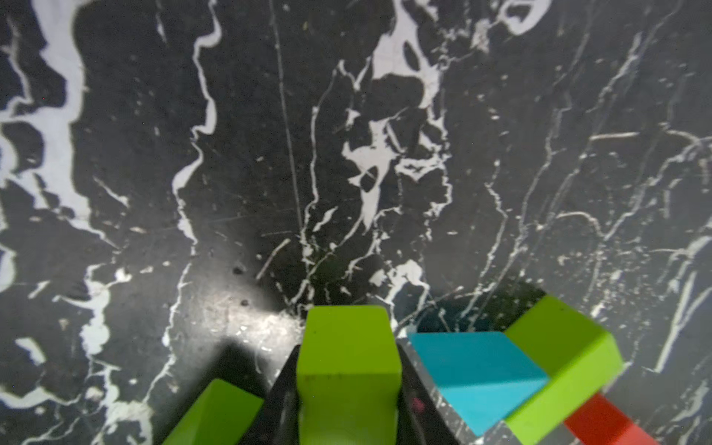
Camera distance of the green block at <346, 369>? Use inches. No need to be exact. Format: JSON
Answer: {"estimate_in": 3}
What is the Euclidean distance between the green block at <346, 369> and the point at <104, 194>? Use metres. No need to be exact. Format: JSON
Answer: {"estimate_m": 0.09}
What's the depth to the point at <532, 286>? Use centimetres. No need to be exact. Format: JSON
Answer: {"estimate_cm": 13}
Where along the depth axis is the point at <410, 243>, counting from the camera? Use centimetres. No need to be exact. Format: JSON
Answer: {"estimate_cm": 10}
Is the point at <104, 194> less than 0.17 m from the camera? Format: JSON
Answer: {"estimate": true}
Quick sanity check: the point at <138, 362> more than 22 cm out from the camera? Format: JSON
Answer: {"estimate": false}
